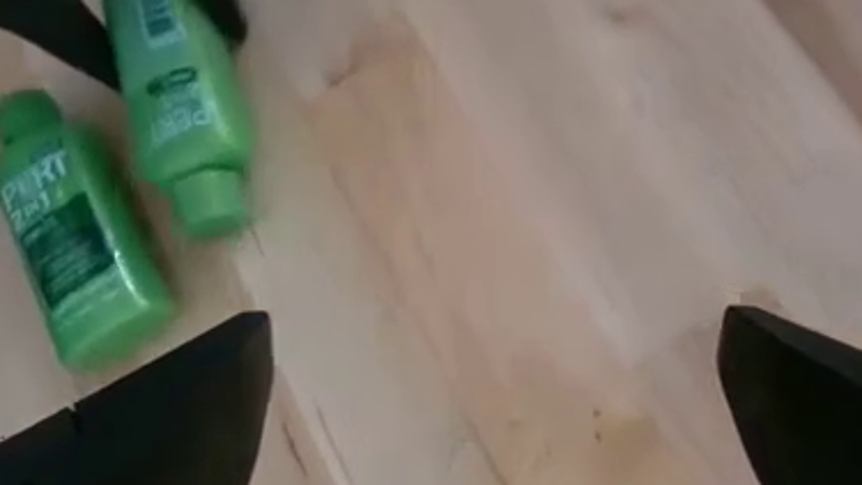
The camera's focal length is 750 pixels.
Quick one: is the green bottle at (102, 288) under 1.8 cm wide?
Answer: No
